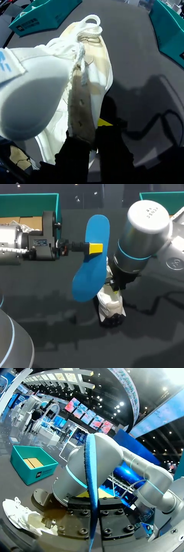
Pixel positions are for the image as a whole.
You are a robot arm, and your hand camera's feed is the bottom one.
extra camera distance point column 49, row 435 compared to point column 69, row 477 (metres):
4.19
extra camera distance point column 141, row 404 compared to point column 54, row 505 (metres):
2.96
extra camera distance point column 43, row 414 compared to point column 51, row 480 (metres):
3.41
